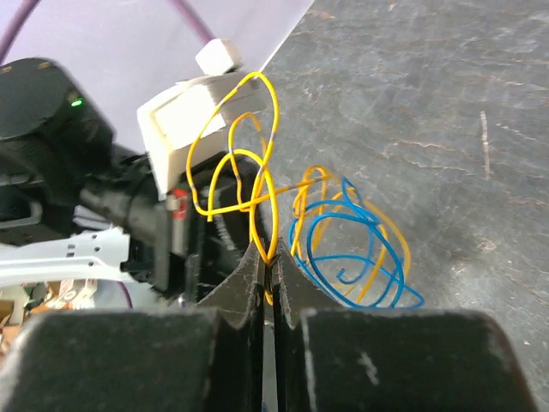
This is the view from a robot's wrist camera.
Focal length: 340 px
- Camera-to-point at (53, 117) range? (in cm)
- 17.0 centimetres
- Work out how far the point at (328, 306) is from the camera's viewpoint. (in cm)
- 7.8 centimetres
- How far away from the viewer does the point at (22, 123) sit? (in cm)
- 16.6 centimetres
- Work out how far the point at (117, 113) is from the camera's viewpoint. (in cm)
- 61.8 centimetres
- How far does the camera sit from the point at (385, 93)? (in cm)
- 39.9 centimetres
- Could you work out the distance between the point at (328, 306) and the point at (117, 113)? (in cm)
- 64.8 centimetres
